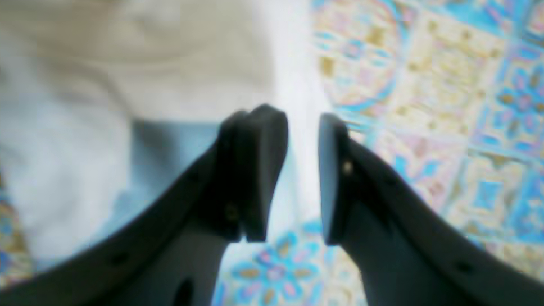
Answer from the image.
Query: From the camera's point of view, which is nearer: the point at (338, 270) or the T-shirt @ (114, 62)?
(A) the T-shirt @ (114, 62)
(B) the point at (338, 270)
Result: A
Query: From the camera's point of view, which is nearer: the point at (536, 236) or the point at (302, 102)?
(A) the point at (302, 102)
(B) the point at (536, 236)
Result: A
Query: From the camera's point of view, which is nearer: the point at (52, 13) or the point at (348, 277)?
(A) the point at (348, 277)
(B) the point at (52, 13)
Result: B
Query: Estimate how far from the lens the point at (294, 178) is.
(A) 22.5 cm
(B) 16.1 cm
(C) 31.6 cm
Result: A
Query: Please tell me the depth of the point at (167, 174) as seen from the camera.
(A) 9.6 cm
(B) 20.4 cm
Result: B
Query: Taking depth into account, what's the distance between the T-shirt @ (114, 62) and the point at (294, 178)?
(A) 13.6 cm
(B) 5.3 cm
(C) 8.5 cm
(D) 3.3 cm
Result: A
